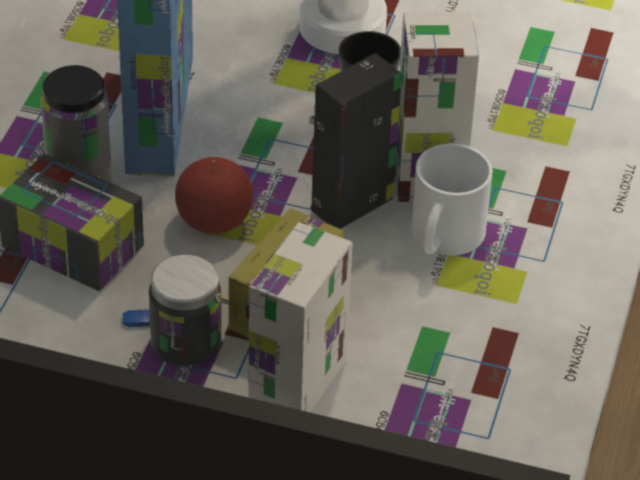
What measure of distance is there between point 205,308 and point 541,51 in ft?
2.077

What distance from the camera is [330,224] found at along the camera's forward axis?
2.309 m

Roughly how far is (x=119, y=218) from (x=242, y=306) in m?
0.161

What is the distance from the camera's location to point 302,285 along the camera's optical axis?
6.603 feet

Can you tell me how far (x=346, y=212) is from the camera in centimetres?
229.9

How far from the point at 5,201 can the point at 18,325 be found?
0.131 m

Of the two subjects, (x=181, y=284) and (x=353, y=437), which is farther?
(x=181, y=284)

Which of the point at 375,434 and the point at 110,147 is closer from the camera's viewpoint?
the point at 375,434

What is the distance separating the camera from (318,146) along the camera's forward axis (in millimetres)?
2255

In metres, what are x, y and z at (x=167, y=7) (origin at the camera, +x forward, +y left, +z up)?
(2.198, 0.155, 0.237)

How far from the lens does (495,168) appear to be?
2386mm

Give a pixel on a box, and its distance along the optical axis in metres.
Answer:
(299,319), 2.006 metres

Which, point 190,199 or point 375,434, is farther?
point 190,199

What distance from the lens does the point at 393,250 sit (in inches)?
90.11

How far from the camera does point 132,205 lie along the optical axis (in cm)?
222.4

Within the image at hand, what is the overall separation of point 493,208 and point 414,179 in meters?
0.094

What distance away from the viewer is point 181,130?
241.3cm

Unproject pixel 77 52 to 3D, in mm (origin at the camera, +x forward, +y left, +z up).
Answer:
(2510, 282, 218)
